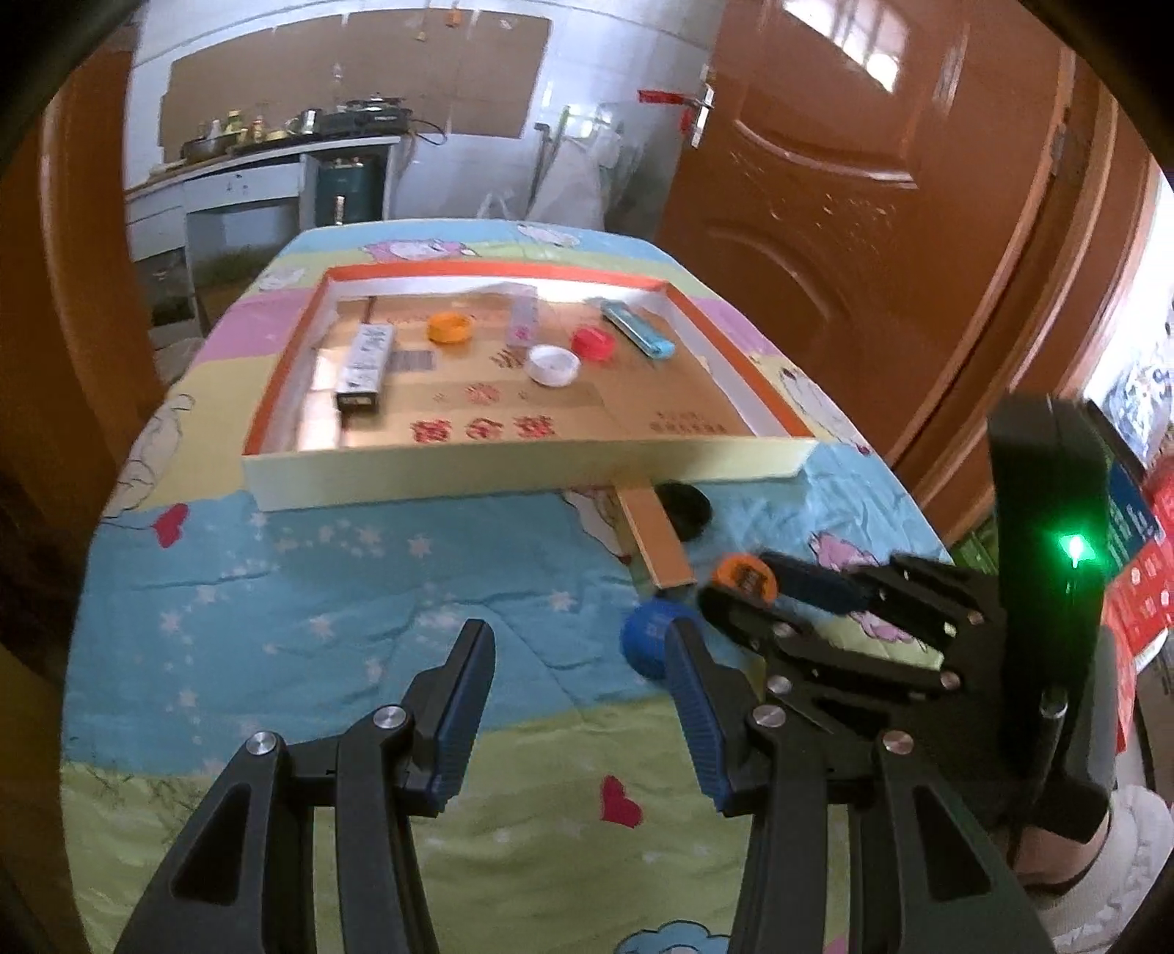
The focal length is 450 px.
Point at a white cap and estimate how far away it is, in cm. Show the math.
Location: (552, 365)
Edge pixels: (526, 360), (578, 373)
Span in the image = sqrt((578 - 526)^2 + (373 - 360)^2) = 54 px
True span ≈ 3.2 cm
Distance from the camera = focal length * true span / span in the image = 450 * 3.2 / 54 = 26.7 cm
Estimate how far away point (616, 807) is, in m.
0.12
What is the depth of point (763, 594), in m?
0.18
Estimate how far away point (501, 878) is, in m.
0.10
